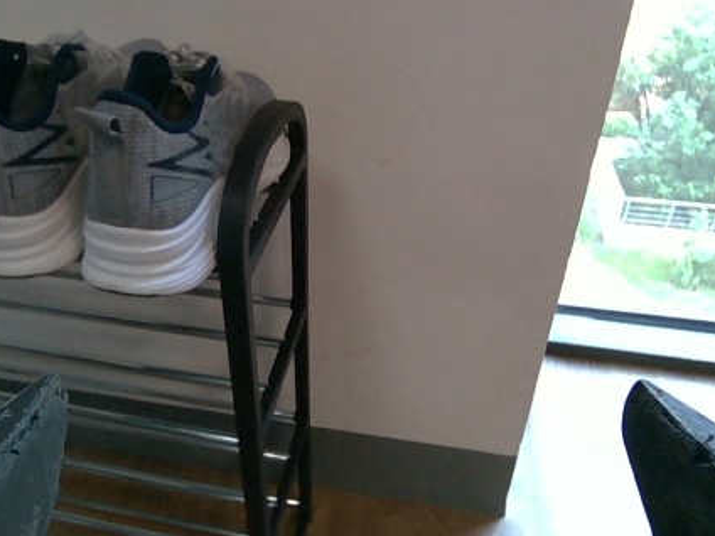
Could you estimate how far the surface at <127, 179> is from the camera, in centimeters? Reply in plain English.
The z-distance from the camera to the surface at <127, 179> is 37 centimeters.

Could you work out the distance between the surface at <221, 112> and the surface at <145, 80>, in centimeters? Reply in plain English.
Measured in 3D, the distance from the surface at <221, 112> to the surface at <145, 80> is 5 centimeters.

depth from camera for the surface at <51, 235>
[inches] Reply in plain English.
The camera is separated from the surface at <51, 235> by 16 inches.

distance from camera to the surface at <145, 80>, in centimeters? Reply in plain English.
The estimated depth of the surface at <145, 80> from the camera is 39 centimeters.

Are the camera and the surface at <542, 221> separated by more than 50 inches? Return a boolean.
false

